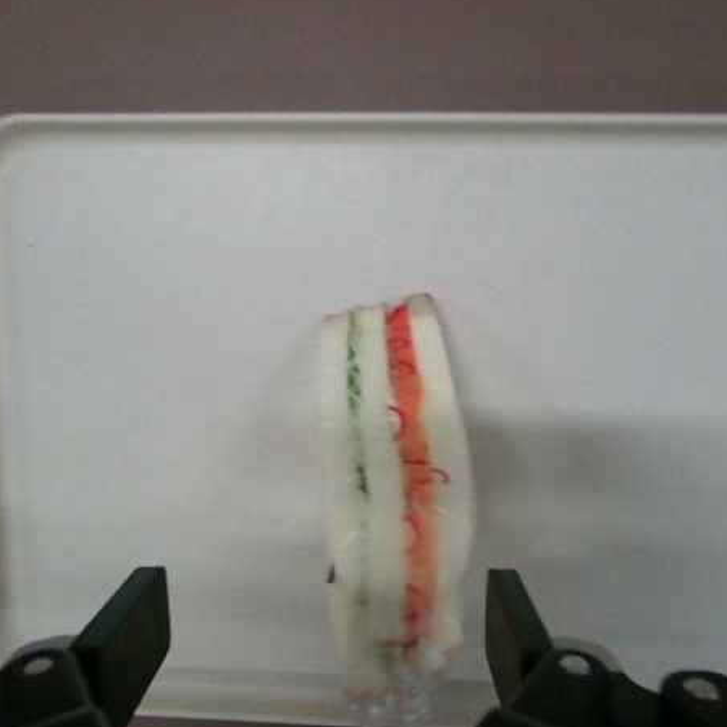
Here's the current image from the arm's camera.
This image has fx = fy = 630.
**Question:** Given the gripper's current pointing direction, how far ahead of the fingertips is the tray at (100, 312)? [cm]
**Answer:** 12.2cm

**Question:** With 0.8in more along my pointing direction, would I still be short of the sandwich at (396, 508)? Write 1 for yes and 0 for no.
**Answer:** 1

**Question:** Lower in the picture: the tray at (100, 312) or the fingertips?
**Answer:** the fingertips

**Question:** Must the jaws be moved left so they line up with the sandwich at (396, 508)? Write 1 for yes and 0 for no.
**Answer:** 0

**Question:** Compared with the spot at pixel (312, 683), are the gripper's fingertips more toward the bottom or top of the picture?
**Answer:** top

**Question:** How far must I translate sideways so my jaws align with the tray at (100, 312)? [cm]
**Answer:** 10.8cm to the left

